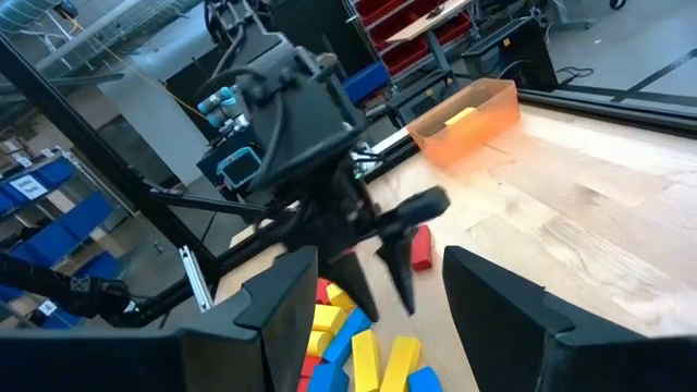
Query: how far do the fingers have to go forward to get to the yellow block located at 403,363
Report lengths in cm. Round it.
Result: around 17 cm
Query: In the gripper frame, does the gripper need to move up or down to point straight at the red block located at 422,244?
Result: down
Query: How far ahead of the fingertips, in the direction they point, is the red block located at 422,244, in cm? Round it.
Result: around 33 cm
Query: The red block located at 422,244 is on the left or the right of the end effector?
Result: right
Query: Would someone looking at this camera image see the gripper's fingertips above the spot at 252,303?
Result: yes
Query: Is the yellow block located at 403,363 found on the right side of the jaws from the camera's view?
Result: yes
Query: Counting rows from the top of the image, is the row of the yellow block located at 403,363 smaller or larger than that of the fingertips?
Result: larger
